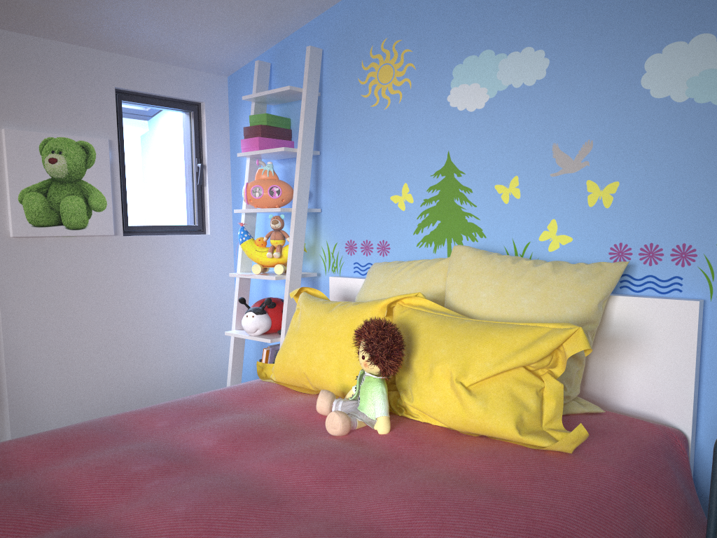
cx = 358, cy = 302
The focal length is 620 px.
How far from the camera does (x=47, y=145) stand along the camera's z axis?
266 cm

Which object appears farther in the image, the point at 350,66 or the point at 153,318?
the point at 153,318

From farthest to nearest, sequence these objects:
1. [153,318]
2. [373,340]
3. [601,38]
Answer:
[153,318] > [601,38] > [373,340]

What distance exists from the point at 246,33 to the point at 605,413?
2290 mm

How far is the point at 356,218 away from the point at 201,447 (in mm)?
1485

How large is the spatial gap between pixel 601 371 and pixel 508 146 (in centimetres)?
88

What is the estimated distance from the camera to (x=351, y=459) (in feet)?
4.99

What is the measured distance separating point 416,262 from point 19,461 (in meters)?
1.46

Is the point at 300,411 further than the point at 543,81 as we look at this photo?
No

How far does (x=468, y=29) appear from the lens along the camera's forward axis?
2371mm

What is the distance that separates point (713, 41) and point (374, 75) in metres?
1.31

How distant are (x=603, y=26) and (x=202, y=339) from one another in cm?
238

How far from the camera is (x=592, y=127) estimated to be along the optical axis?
2099 millimetres

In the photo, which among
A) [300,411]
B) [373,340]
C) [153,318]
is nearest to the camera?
[373,340]

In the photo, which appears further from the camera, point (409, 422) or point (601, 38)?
point (601, 38)

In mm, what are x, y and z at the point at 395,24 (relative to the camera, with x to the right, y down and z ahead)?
(154, -1166, 2592)

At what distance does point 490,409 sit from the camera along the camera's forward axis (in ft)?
5.36

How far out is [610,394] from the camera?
2.07 metres

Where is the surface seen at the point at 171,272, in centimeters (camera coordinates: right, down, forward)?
(-96, -16, 318)

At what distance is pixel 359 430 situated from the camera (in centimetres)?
175

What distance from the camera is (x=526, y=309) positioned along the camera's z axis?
194cm

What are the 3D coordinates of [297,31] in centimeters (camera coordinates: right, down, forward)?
(-29, -130, 297)

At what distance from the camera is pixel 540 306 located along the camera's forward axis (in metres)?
1.93
